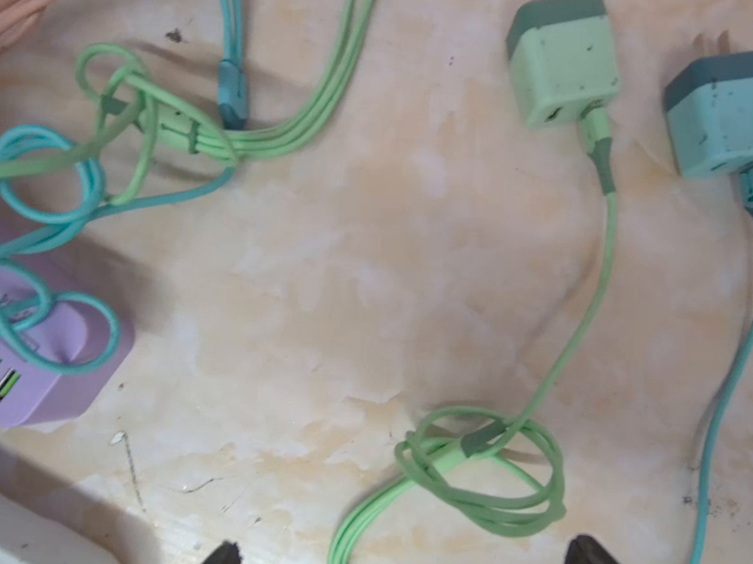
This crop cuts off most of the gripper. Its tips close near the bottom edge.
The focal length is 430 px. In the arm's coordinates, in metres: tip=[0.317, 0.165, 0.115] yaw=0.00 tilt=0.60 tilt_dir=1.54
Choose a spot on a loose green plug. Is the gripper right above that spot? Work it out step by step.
Loose green plug: at (562, 59)
Where the gripper would land: (395, 467)
Gap right in the image ≈ 0.074 m
Gap up in the image ≈ 0.168 m
Image right, in the arm's axes = (cos(yaw), sin(yaw)) = (cos(0.00), sin(0.00)) = (1.000, 0.000)
Image up, in the arm's axes = (-sin(yaw), cos(yaw)) = (0.000, 1.000)
Move = gap right × image right + gap up × image up = 0.074 × (1.000, 0.000) + 0.168 × (0.000, 1.000) = (0.074, 0.168) m
New position = tip + move = (0.317, 0.165) + (0.074, 0.168) = (0.391, 0.333) m
Length of the move = √(0.074² + 0.168²) = 0.184 m
Lined up (within 0.02 m)? 0.184 ≥ 0.02, so no
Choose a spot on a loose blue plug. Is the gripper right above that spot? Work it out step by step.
Loose blue plug: at (729, 117)
Where the gripper would land: (395, 467)
Gap right in the image ≈ 0.148 m
Gap up in the image ≈ 0.144 m
Image right, in the arm's axes = (cos(yaw), sin(yaw)) = (cos(0.00), sin(0.00)) = (1.000, 0.000)
Image up, in the arm's axes = (-sin(yaw), cos(yaw)) = (0.000, 1.000)
Move = gap right × image right + gap up × image up = 0.148 × (1.000, 0.000) + 0.144 × (0.000, 1.000) = (0.148, 0.144) m
New position = tip + move = (0.317, 0.165) + (0.148, 0.144) = (0.465, 0.309) m
Length of the move = √(0.148² + 0.144²) = 0.206 m
Lined up (within 0.02 m)? 0.206 ≥ 0.02, so no
